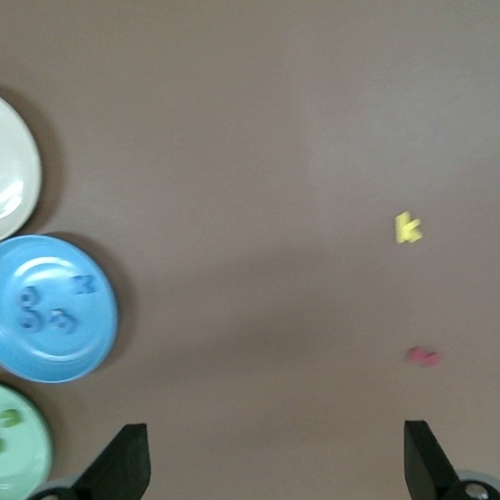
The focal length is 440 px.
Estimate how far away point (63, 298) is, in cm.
57.8
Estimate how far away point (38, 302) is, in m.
0.583
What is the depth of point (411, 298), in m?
0.538
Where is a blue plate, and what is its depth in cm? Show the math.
Location: (41, 300)
Endpoints: (42, 236), (42, 381)
Size in pixels = 381 - 236 = 145 px
Physical size ~ 19.8 cm
Distance from the camera = focal length * physical size / size in pixels = 440 * 19.8 / 145 = 60.1 cm
